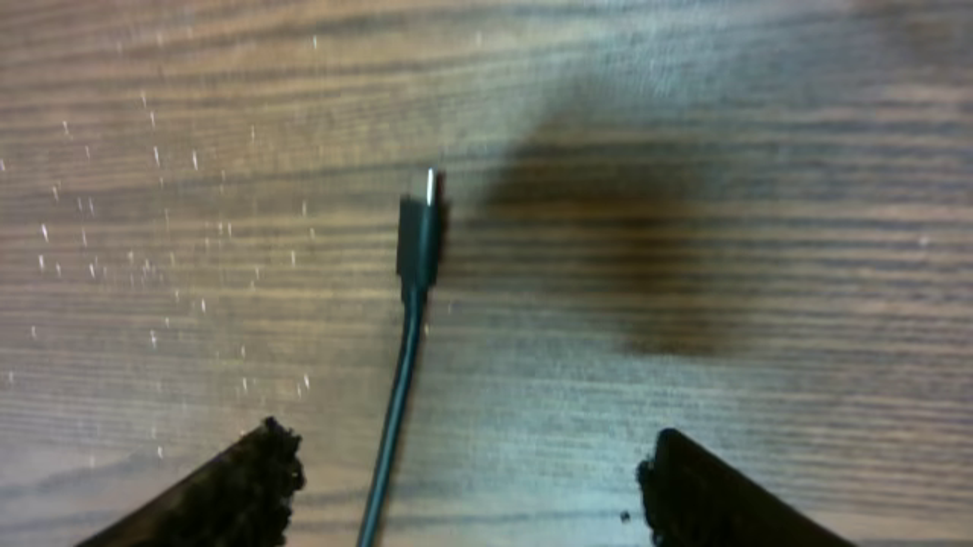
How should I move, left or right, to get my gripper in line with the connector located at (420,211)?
Left, no doubt.
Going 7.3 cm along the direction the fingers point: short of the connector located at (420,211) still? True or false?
False
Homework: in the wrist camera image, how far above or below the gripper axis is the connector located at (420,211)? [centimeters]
Roughly 3.4 cm up.
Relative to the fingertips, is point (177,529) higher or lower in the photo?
In the photo, point (177,529) appears lower than the fingertips.
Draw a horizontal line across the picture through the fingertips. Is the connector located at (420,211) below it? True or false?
False.
